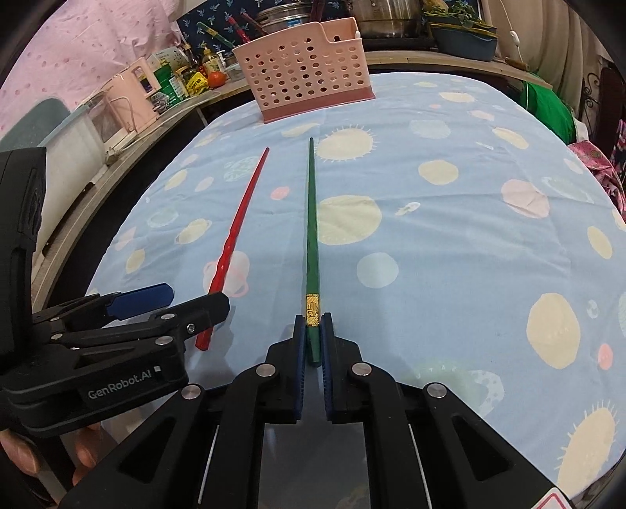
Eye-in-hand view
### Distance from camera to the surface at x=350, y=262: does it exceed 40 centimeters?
No

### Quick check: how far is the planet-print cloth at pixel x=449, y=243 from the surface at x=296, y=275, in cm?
9.9 centimeters

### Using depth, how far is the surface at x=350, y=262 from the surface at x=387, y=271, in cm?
2.3 centimeters

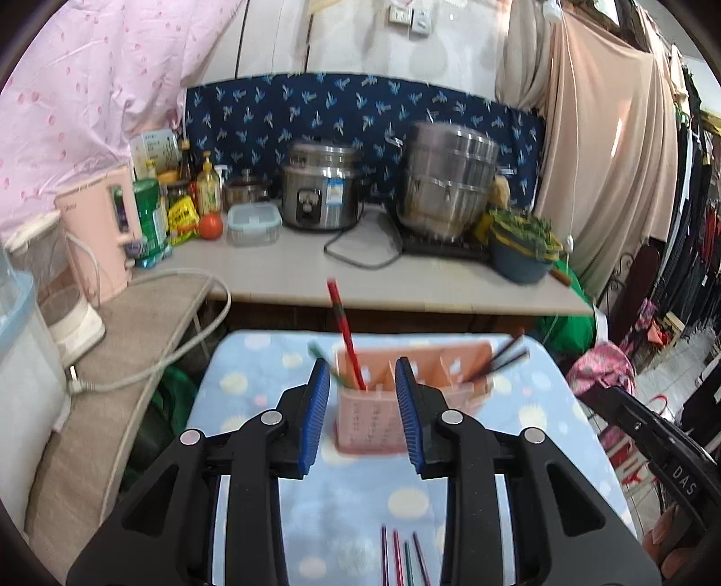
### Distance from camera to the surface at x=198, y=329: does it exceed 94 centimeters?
No

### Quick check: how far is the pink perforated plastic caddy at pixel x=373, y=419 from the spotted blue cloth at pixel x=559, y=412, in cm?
37.3 centimeters

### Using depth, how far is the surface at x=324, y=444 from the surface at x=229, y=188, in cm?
84.1 centimeters

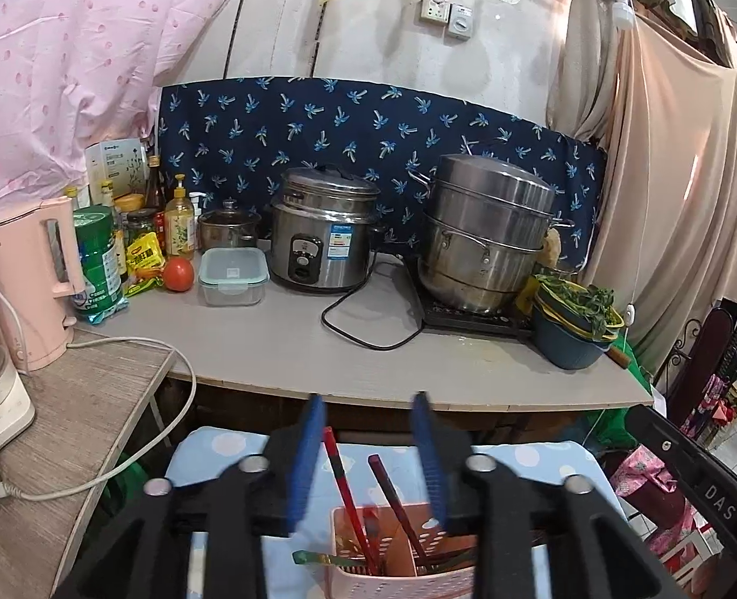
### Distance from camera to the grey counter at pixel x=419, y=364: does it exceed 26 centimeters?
Yes

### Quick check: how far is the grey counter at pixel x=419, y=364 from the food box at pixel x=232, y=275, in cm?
40.1 centimeters

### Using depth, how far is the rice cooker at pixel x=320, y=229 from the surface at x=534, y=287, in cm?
52.0 centimeters

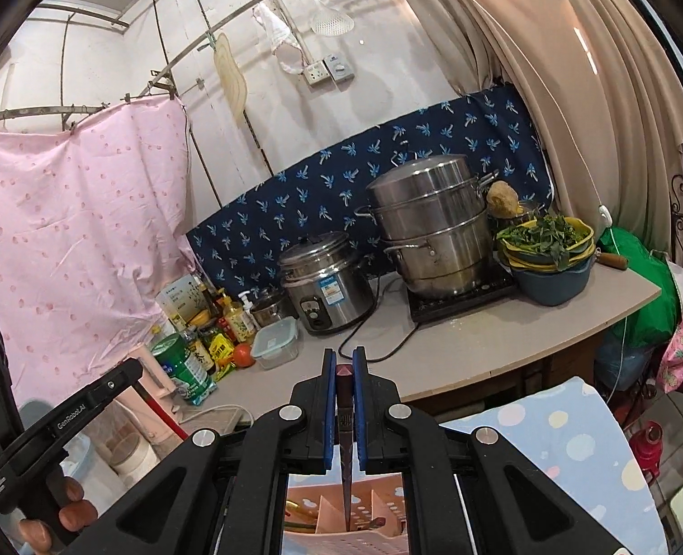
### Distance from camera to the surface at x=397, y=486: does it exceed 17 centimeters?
Yes

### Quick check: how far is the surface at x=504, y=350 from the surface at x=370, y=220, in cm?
65.4 centimeters

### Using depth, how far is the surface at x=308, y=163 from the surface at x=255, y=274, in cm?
51.6 centimeters

